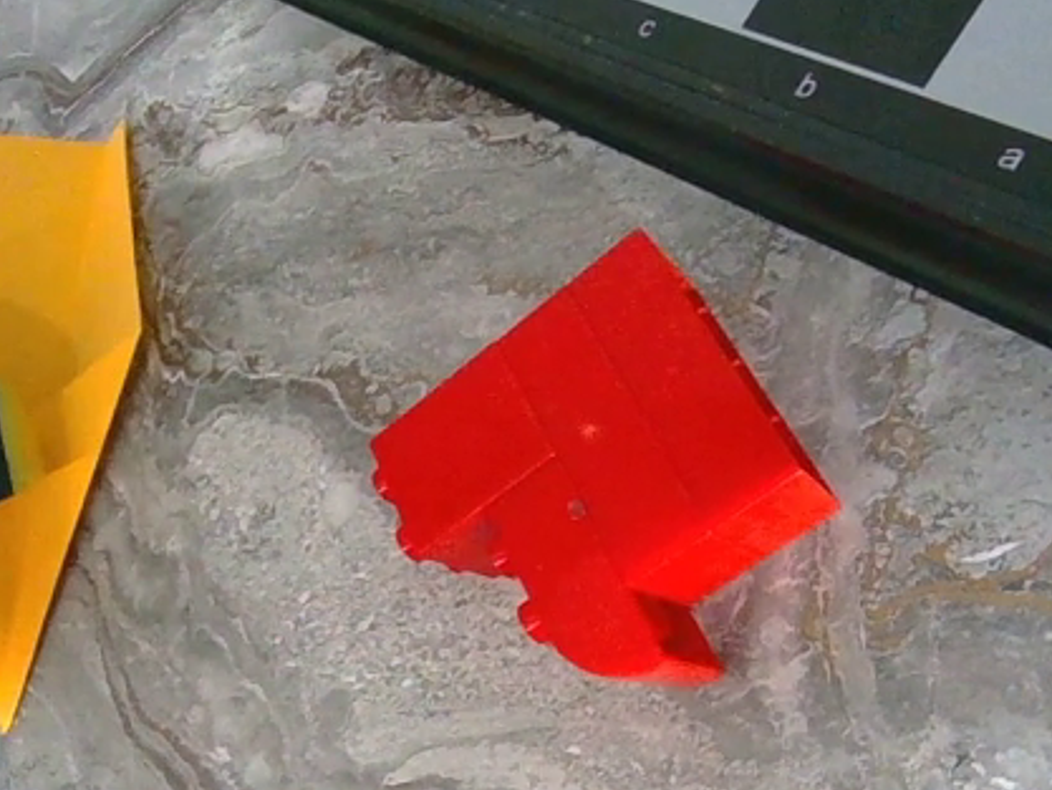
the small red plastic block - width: 6.0 cm
